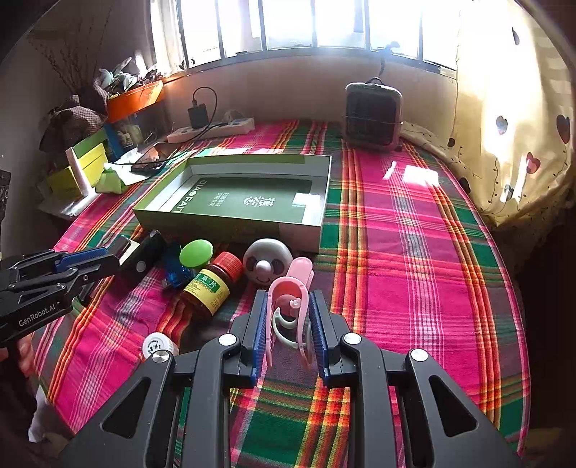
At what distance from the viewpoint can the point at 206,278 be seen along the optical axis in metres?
0.17

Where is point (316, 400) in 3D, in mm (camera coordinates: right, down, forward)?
(20, 109, 122)

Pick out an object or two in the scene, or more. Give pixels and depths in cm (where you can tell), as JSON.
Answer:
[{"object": "curtain", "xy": [515, 144]}, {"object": "small heater", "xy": [373, 115], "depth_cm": 33.9}, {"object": "white cap", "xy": [157, 344], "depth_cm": 13.7}, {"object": "pink clip", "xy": [303, 315], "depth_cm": 10.5}, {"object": "panda-face toy", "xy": [266, 261], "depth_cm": 18.4}, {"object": "green round lid", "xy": [196, 252], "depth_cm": 18.8}]

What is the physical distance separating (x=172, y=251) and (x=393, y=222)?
249 mm

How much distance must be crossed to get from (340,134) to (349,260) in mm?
375

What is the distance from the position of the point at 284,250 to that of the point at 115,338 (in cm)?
19.2

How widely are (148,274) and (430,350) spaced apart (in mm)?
284

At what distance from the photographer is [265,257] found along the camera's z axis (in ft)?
0.61

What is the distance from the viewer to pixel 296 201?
0.28 metres

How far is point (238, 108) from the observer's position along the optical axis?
0.58 m

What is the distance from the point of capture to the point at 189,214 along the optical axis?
0.22 m

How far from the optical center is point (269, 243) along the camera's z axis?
0.621 ft

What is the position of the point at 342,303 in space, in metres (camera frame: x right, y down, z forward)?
(0.046, 0.052, 0.175)

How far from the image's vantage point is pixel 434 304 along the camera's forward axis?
161mm

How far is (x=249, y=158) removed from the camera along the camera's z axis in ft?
1.04

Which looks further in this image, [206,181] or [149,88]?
[149,88]

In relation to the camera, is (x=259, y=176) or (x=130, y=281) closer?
(x=130, y=281)

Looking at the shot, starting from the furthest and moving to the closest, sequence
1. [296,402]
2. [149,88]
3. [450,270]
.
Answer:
1. [149,88]
2. [450,270]
3. [296,402]
